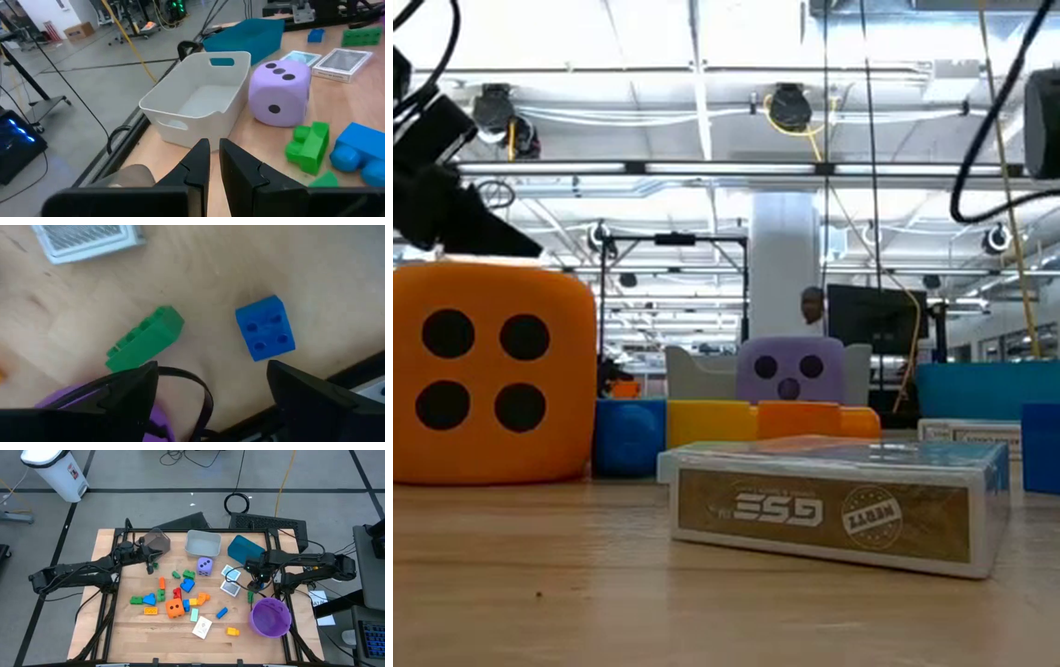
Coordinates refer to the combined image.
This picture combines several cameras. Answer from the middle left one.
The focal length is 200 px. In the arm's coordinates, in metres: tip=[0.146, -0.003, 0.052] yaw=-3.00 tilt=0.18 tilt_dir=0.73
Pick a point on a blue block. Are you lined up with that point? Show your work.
Blue block: pixel (265, 328)
Going straight down, the gripper lands at: (217, 325)
Error right in the picture ~ 0.034 m
Error up in the picture ~ 0.006 m
Picture right, in the arm's axes = (cos(yaw), sin(yaw)) = (cos(-3.00), sin(-3.00)) = (-0.990, -0.141)
Picture up, in the arm's axes = (-sin(yaw), cos(yaw)) = (0.141, -0.990)
Move = error right * picture right + error up * picture up = 0.034 * (-0.990, -0.141) + 0.006 * (0.141, -0.990) = (-0.033, -0.011) m
Target = tip + move = (0.146, -0.003) + (-0.033, -0.011) = (0.113, -0.014) m
Distance to move = sqrt((-0.033)**2 + (-0.011)**2) = 0.035 m
Lined up (within 0.02 m)? 0.035 >= 0.02, so no
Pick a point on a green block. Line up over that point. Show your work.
Green block: pixel (147, 338)
Going straight down, the gripper lands at: (217, 325)
Error right in the picture ~ -0.050 m
Error up in the picture ~ -0.001 m
Picture right, in the arm's axes = (cos(yaw), sin(yaw)) = (cos(-3.00), sin(-3.00)) = (-0.990, -0.141)
Picture up, in the arm's axes = (-sin(yaw), cos(yaw)) = (0.141, -0.990)
Move = error right * picture right + error up * picture up = -0.050 * (-0.990, -0.141) + (-0.001) * (0.141, -0.990) = (0.049, 0.008) m
Target = tip + move = (0.146, -0.003) + (0.049, 0.008) = (0.195, 0.005) m
Distance to move = sqrt(0.049**2 + 0.008**2) = 0.050 m
Lined up before moving (within 0.02 m)? 0.050 >= 0.02, so no
